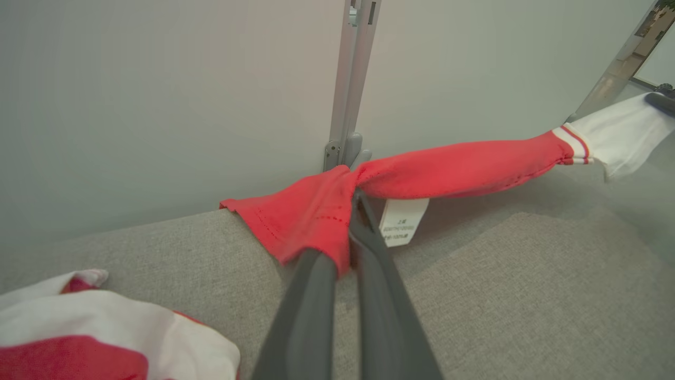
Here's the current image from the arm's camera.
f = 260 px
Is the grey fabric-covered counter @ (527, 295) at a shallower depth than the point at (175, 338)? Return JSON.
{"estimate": false}

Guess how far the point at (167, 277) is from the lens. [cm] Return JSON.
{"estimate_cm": 20.1}

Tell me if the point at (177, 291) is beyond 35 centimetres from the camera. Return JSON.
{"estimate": false}

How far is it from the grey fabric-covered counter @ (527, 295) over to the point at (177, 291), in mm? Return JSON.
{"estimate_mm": 288}

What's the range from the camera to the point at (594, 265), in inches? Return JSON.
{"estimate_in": 10.2}

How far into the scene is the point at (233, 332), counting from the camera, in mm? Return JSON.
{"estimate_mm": 171}

